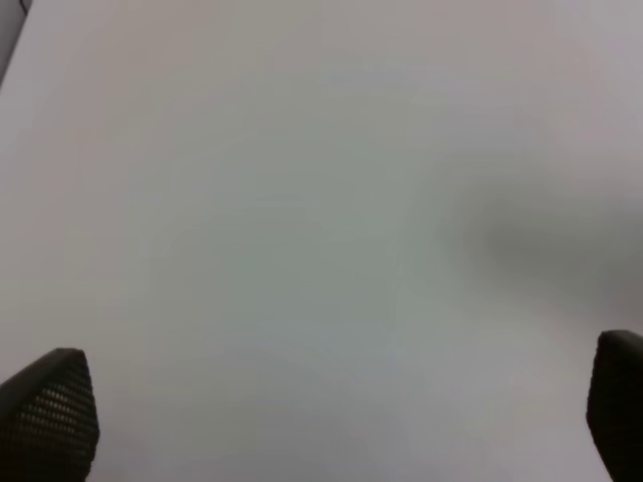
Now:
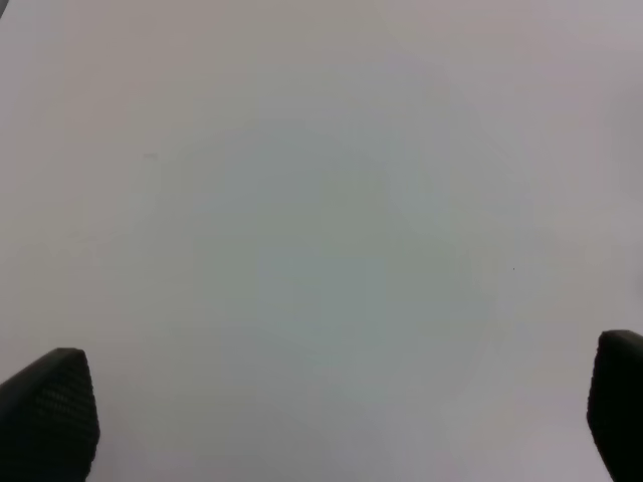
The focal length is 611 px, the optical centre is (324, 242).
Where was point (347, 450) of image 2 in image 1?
[364, 432]
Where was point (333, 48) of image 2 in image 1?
[325, 56]
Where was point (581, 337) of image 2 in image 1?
[579, 311]
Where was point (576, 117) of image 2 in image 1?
[562, 102]
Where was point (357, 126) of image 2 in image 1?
[353, 128]
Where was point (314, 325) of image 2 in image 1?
[326, 319]
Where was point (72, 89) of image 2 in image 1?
[84, 117]
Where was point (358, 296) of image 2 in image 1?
[365, 289]
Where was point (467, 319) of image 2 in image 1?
[469, 302]
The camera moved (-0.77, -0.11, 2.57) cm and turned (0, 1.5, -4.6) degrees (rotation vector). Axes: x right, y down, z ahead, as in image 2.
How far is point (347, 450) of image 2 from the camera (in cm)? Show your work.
Same point in image 1: (364, 432)
Lens distortion: small
With the camera's turn undone = (364, 432) rotated by (0, -1.5, 4.6) degrees = (333, 434)
Parallax in y = 434 - 450 = -16 px
Pixels from centre = 434 - 242 = 192 px
Depth = (focal length * move down - pixels from centre * move ahead) / parallax = (611 * (-0.11) - 192 * 2.57) / (-16) = (-67.21 - 493.44) / (-16) = -560.65 / (-16) = 35.0 cm
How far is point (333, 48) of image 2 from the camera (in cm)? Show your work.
Same point in image 1: (325, 56)
Lens distortion: small
With the camera's turn undone = (325, 56) rotated by (0, -1.5, 4.6) degrees = (324, 56)
Parallax in x = 324 - 333 = -9 px, too small to triangulate
Depth ~ 52.2 cm
